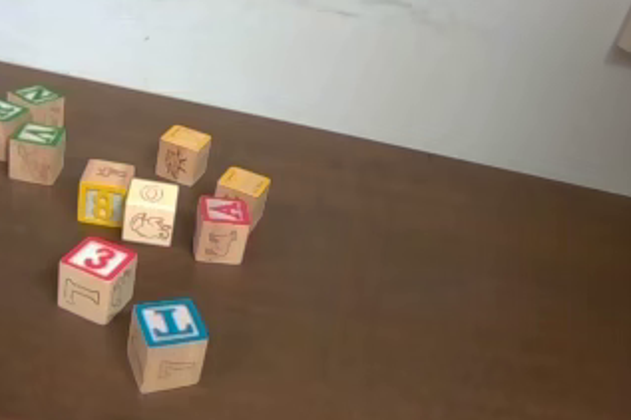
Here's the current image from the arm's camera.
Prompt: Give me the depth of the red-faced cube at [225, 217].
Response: 400 millimeters.

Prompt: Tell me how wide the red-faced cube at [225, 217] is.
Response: 31 millimeters.

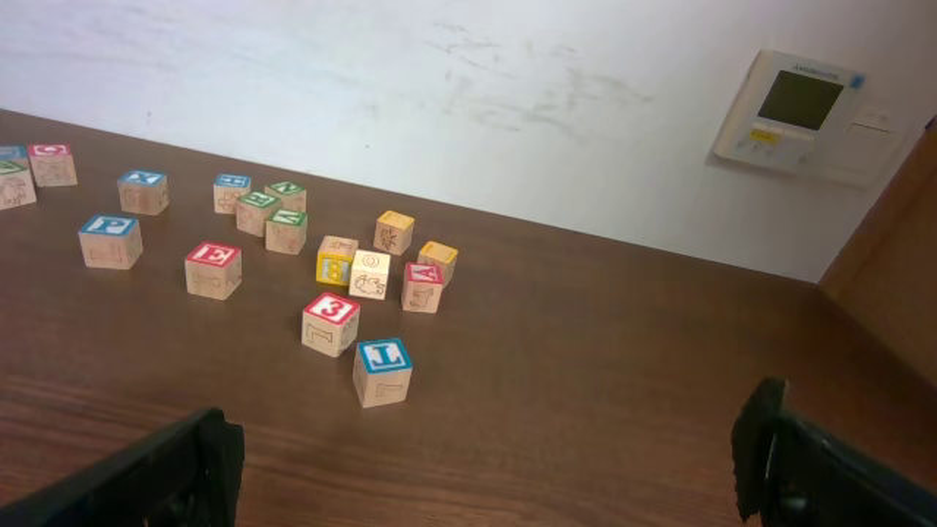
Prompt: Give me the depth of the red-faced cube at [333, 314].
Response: 332 millimeters.

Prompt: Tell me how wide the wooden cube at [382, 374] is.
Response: 39 millimeters.

